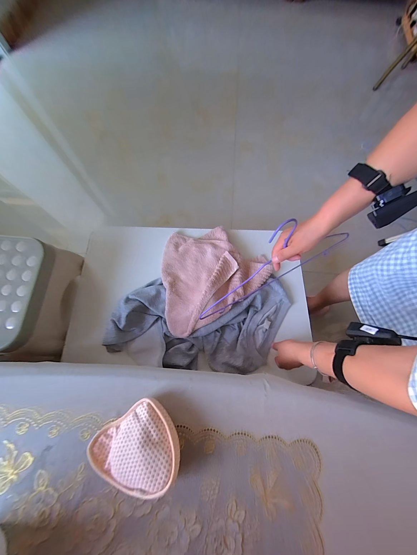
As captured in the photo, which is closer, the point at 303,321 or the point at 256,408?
the point at 256,408

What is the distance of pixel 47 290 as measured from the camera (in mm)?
528

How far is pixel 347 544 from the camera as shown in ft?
1.03

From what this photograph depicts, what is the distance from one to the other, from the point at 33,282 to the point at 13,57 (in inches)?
81.82

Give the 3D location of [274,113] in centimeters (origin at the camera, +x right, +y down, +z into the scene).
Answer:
(49.6, -123.3, 155.4)

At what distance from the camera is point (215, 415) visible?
14.01 inches

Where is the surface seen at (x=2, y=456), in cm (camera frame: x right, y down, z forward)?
(-32.5, 28.2, 32.6)

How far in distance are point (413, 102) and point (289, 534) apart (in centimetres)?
245.9

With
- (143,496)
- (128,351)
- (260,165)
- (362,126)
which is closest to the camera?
(143,496)

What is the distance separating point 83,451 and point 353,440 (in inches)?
17.63

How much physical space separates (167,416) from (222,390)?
100 millimetres

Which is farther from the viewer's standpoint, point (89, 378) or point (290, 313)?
point (290, 313)

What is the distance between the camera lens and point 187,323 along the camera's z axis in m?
0.55

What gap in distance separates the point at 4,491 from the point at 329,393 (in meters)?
0.55

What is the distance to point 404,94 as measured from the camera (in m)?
1.51

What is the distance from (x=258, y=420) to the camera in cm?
35.3

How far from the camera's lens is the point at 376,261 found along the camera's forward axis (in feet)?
1.80

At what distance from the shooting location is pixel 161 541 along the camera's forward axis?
0.30 metres

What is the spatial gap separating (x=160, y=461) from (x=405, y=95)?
8.234 feet

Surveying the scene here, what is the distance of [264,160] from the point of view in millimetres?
1477

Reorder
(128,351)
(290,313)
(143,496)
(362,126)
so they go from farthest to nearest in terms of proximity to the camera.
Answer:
(362,126)
(290,313)
(128,351)
(143,496)

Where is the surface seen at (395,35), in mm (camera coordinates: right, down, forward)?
(1350, -1751, 1496)

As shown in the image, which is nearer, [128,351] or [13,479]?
[13,479]
